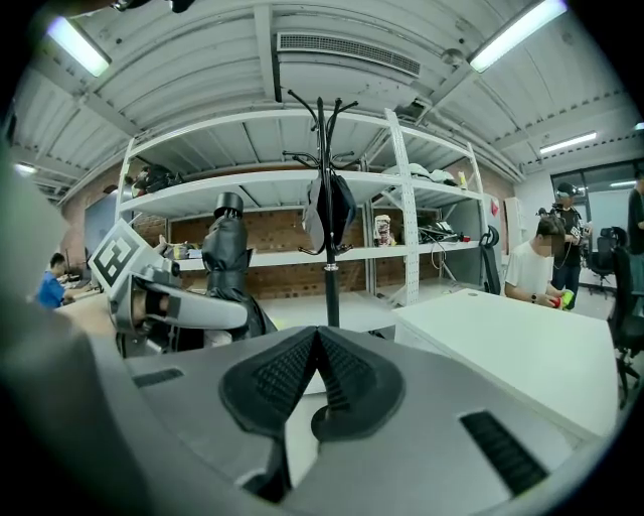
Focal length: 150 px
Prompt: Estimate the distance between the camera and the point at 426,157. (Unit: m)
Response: 1.150

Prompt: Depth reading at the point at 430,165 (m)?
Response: 1.289

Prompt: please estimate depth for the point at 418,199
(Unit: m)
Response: 1.220

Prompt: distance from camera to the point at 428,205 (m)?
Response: 1.414

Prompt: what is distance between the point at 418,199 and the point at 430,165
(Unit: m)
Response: 0.520

